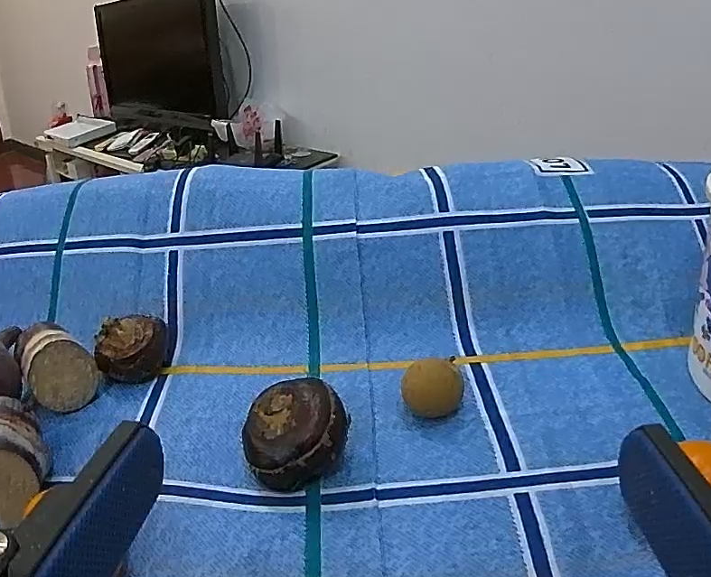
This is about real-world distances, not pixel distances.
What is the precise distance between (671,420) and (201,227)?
26.8 centimetres

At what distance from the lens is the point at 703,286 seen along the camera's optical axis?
223 millimetres

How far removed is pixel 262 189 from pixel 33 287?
15.7 cm

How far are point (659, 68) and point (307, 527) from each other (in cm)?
113.0

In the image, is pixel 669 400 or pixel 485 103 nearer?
pixel 669 400

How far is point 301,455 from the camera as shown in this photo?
199 millimetres

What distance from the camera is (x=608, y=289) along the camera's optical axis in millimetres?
285

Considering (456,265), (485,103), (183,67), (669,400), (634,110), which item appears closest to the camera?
(669,400)

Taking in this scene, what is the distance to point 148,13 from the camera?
1696mm

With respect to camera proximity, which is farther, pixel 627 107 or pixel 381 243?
pixel 627 107

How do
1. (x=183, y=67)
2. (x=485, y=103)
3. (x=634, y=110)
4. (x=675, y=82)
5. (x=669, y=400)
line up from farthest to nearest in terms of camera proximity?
(x=183, y=67)
(x=485, y=103)
(x=634, y=110)
(x=675, y=82)
(x=669, y=400)

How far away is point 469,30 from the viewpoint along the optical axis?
1.191 meters

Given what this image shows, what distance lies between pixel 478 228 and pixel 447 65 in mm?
1112

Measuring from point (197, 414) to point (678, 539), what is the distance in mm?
210

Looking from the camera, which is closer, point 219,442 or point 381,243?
point 219,442

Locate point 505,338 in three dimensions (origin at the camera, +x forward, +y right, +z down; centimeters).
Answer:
(28.3, 7.8, 2.6)

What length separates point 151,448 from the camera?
10.5cm

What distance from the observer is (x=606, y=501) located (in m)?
0.185

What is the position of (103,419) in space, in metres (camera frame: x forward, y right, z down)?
(0.243, -0.122, 0.063)

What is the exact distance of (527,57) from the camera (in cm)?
113.4

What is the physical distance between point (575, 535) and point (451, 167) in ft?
0.743

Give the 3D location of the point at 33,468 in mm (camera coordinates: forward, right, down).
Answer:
(193, -133, 74)

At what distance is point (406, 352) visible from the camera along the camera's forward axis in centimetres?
28.0
